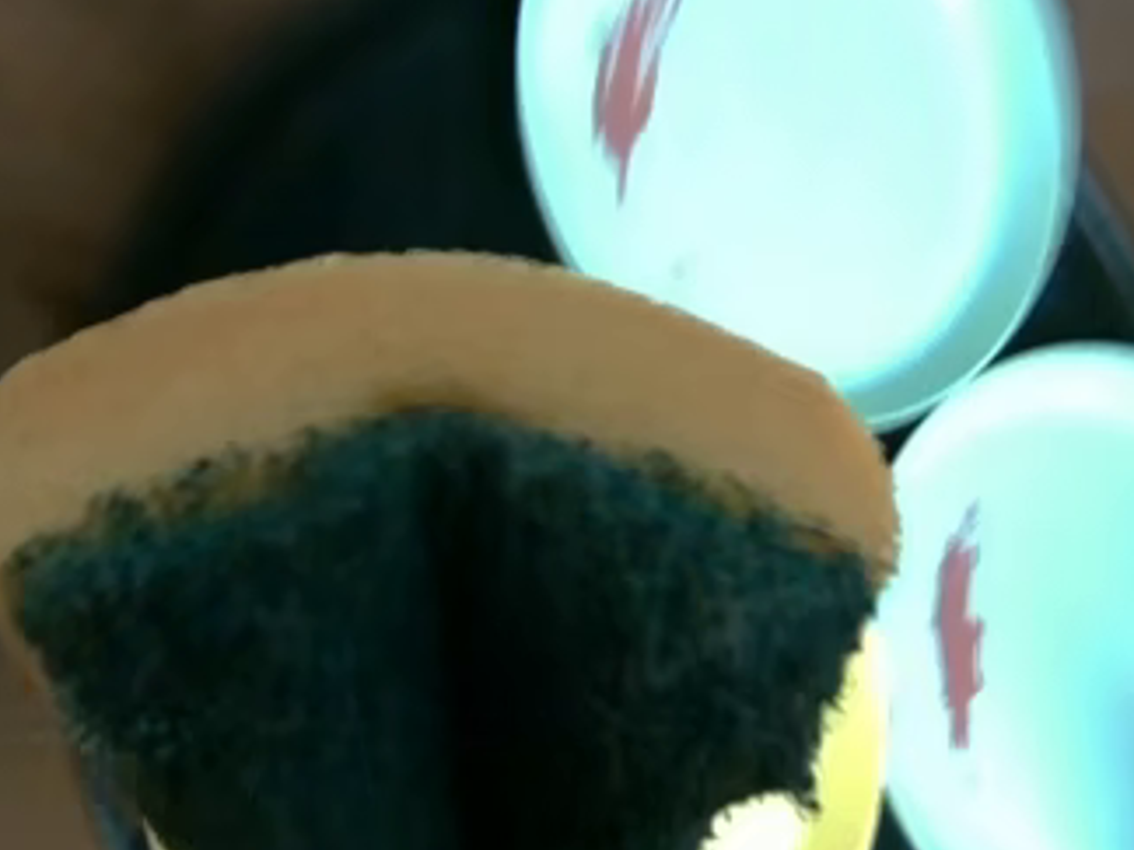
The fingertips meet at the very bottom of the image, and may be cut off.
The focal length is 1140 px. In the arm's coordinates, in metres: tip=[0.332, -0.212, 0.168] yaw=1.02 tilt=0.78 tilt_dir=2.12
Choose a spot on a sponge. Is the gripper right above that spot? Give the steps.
Sponge: pixel (439, 603)
Going straight down, the gripper lands at: (152, 741)
Offset right in the image ≈ -0.014 m (measured in the arm's xy plane; from this camera angle, the point appears right of the landing spot)
Offset up in the image ≈ 0.017 m
Image right, in the arm's axes = (cos(yaw), sin(yaw)) = (cos(1.02), sin(1.02)) = (0.523, 0.852)
Image up, in the arm's axes = (-sin(yaw), cos(yaw)) = (-0.852, 0.523)
Move = offset right × image right + offset up × image up = -0.014 × (0.523, 0.852) + 0.017 × (-0.852, 0.523) = (-0.022, -0.003) m
Goal = tip + move = (0.332, -0.212) + (-0.022, -0.003) = (0.310, -0.215) m
Length of the move = √((-0.022)² + (-0.003)²) = 0.022 m
Lined up (within 0.02 m)? 0.022 ≥ 0.02, so no
